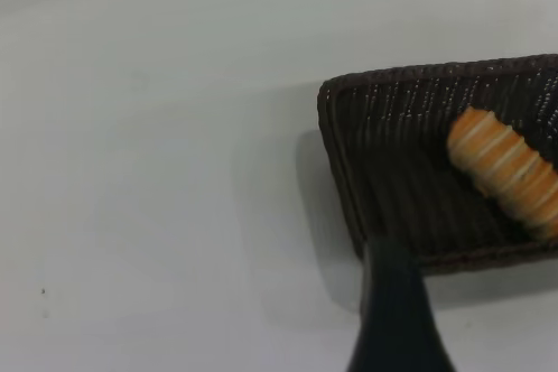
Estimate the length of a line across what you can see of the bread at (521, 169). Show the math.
Actual size ≈ 6.0 cm
Edges: (494, 198), (538, 152)
Size in the image = √((538 - 494)² + (198 - 152)²) = 64 px
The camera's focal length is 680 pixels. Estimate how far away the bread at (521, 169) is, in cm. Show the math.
Distance = focal length × actual size / size in the image = 680 × 6.0 / 64 = 63.8 cm
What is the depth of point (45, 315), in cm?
58.4
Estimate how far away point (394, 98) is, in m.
0.662
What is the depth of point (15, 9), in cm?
77.8
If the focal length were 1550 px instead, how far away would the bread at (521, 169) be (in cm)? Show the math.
Distance = focal length × actual size / size in the image = 1550 × 6.0 / 64 = 145.3 cm
